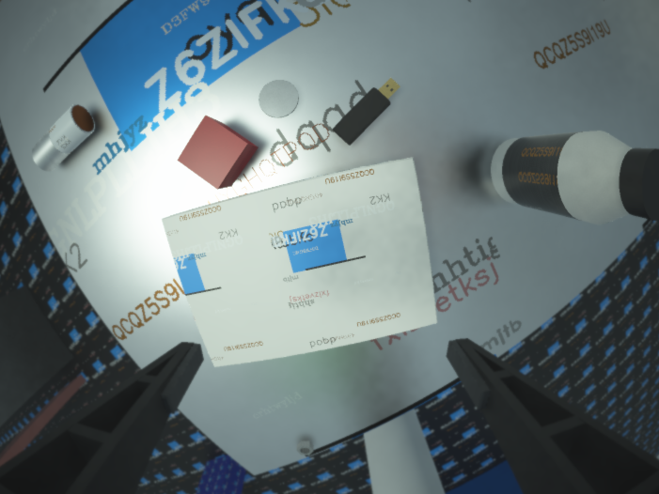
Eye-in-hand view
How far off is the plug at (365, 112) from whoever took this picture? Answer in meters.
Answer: 0.174 meters.
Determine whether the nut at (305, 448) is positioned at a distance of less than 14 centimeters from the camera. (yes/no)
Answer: No.
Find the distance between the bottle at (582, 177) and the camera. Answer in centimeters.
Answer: 11.0 centimeters.
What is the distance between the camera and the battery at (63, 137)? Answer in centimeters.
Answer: 15.6 centimeters.
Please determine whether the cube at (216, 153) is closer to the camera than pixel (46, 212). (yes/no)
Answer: Yes.
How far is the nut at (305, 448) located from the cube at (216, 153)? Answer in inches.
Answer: 9.7 inches.
